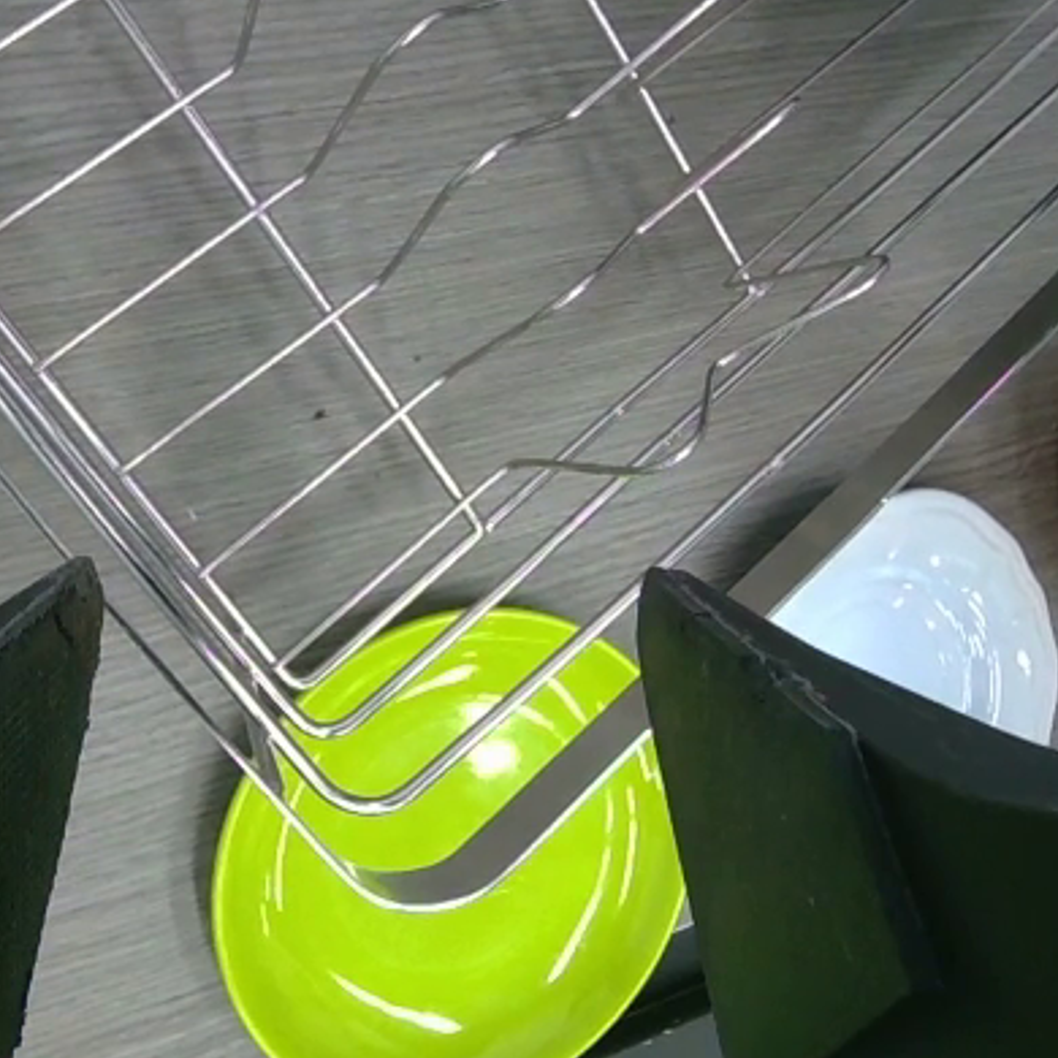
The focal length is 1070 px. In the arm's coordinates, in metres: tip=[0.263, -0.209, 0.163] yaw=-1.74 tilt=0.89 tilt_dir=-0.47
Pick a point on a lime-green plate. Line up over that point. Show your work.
Lime-green plate: pixel (451, 1007)
Where the gripper would land: (196, 506)
Error right in the image ~ 0.074 m
Error up in the image ~ -0.155 m
Image right, in the arm's axes = (cos(yaw), sin(yaw)) = (cos(-1.74), sin(-1.74)) = (-0.168, -0.986)
Image up, in the arm's axes = (-sin(yaw), cos(yaw)) = (0.986, -0.168)
Move = error right * image right + error up * image up = 0.074 * (-0.168, -0.986) + (-0.155) * (0.986, -0.168) = (-0.165, -0.047) m
Target = tip + move = (0.263, -0.209) + (-0.165, -0.047) = (0.098, -0.256) m
Distance to move = sqrt((-0.165)**2 + (-0.047)**2) = 0.172 m
Lined up already (within 0.02 m)? 0.172 >= 0.02, so no
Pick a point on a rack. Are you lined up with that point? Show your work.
Rack: pixel (1056, 25)
Where the gripper would land: (196, 506)
Error right in the image ~ 0.305 m
Error up in the image ~ 0.164 m
Image right, in the arm's axes = (cos(yaw), sin(yaw)) = (cos(-1.74), sin(-1.74)) = (-0.168, -0.986)
Image up, in the arm's axes = (-sin(yaw), cos(yaw)) = (0.986, -0.168)
Move = error right * image right + error up * image up = 0.305 * (-0.168, -0.986) + 0.164 * (0.986, -0.168) = (0.110, -0.328) m
Target = tip + move = (0.263, -0.209) + (0.110, -0.328) = (0.373, -0.537) m
Distance to move = sqrt(0.110**2 + (-0.328)**2) = 0.346 m
Lined up (within 0.02 m)? 0.346 >= 0.02, so no
